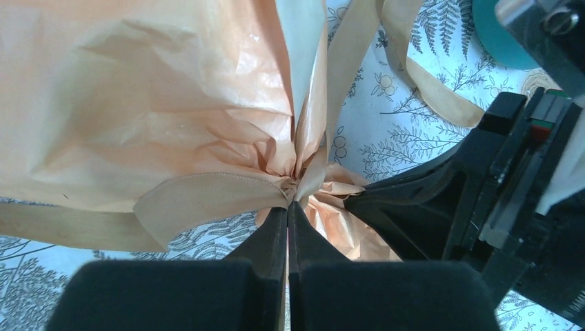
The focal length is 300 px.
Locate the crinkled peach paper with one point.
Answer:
[139, 103]

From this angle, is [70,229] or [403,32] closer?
[70,229]

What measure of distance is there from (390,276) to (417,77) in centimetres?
23.7

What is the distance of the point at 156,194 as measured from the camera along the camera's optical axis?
0.587ft

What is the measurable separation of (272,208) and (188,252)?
0.105 m

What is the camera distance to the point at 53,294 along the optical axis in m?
0.184

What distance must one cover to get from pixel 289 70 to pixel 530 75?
244 millimetres

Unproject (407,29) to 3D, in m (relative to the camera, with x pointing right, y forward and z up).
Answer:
(0.086, 0.224, 0.106)

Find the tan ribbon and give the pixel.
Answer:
[206, 200]

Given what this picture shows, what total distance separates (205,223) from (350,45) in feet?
0.519

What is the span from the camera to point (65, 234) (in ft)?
0.596

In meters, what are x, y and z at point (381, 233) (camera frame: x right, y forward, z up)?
(0.058, 0.195, -0.043)

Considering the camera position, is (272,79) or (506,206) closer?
(506,206)

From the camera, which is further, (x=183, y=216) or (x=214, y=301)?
(x=183, y=216)

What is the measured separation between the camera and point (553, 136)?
102 millimetres

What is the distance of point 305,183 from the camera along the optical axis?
14.2 cm

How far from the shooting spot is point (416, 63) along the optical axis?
234 millimetres

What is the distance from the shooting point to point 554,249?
0.345 feet

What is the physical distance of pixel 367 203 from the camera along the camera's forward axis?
0.185 meters
